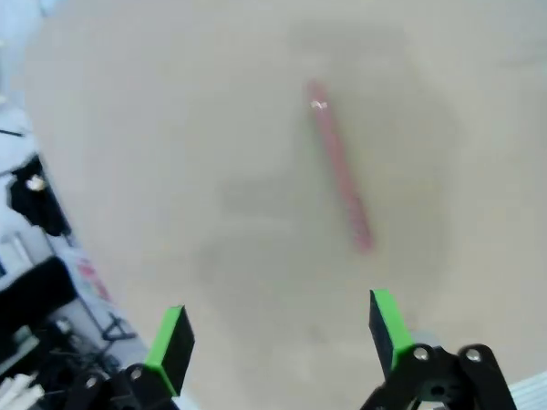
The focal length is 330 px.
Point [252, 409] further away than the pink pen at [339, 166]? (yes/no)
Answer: yes
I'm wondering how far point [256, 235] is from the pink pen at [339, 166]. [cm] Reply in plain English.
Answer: The vector from the pink pen at [339, 166] to point [256, 235] has a length of 9.4 centimeters.
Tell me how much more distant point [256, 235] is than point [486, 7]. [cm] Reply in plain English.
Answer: Along the optical axis, point [256, 235] is offset behind point [486, 7] by 11.1 centimeters.
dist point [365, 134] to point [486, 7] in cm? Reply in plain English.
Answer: Point [365, 134] and point [486, 7] are 13.9 centimeters apart.
